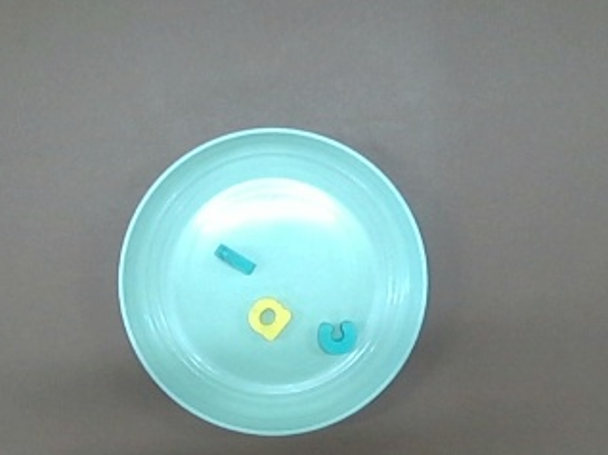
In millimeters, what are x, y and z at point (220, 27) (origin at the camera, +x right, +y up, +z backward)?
(-55, 130, -499)

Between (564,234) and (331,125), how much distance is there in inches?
6.78

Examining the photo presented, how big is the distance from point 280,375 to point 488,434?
14.9cm

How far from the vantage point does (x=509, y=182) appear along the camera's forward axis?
1.658 ft

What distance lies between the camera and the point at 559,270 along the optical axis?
50.6cm

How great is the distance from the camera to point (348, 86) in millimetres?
502

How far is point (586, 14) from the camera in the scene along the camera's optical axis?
0.51 m

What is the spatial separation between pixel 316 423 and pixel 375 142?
0.19 meters

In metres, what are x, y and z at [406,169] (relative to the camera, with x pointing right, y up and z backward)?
(0.067, 0.037, -0.503)

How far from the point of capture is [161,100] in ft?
1.63

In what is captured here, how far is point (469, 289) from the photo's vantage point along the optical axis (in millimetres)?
503

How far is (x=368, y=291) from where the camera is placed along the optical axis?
0.49 meters

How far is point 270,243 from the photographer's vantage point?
49.2cm

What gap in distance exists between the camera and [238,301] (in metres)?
0.49

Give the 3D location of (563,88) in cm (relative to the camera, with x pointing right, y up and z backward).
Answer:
(17.0, 9.0, -50.8)

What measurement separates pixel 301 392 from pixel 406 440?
8.1cm

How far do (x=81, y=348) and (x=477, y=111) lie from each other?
30.9 cm

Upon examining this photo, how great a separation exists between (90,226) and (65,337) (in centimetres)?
7.7
